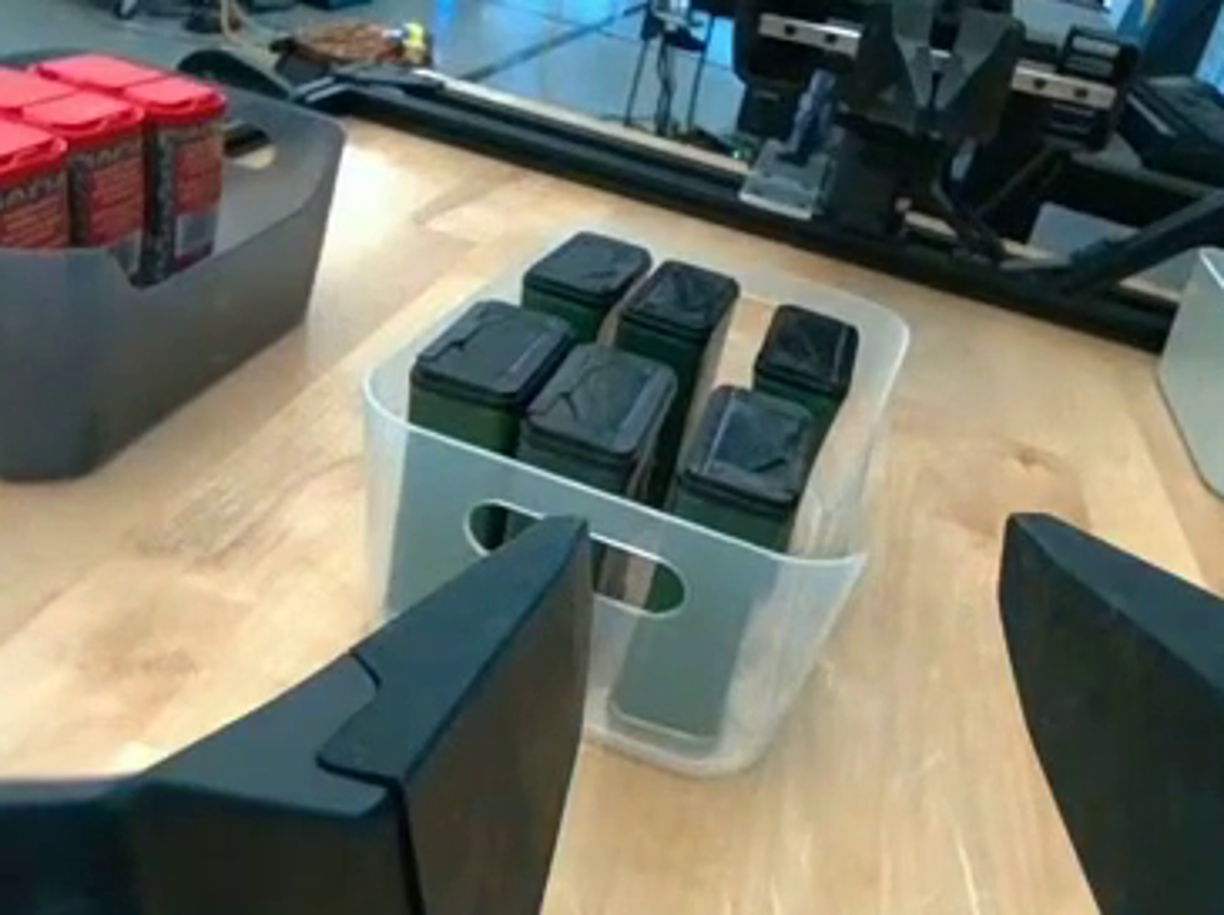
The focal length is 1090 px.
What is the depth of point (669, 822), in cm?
27.9
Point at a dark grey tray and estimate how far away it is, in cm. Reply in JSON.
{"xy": [48, 356], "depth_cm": 31.8}
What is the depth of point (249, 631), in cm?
30.5
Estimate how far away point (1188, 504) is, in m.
0.524
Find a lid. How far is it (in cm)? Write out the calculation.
Pixel: (487, 363)
Opposite edges: (439, 339), (552, 370)
Apparent size = sqrt((552 - 439)^2 + (370 - 339)^2) = 117 px
Real size: about 3.2 cm
Depth = focal length * real size / apparent size = 1090 * 3.2 / 117 = 29.8 cm
